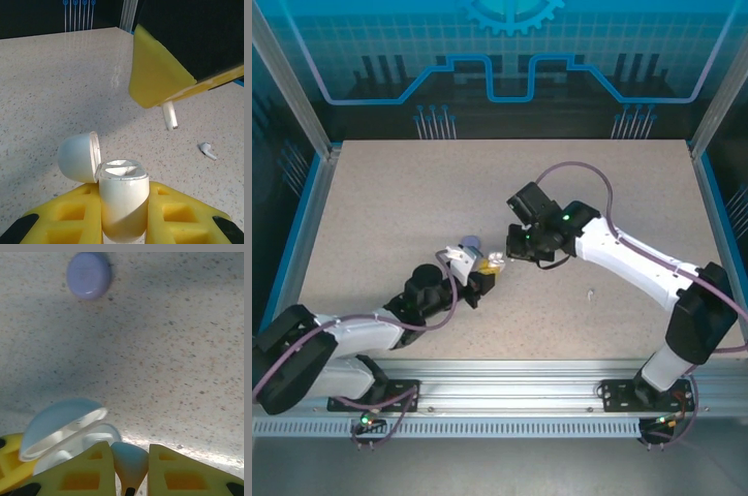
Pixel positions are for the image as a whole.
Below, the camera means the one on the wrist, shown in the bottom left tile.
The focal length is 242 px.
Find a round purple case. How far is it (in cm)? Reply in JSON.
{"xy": [88, 274], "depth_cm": 24.5}
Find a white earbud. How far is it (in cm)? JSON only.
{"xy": [129, 463], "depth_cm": 8.3}
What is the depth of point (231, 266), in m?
0.211
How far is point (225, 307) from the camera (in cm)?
21.7
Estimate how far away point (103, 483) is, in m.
0.064
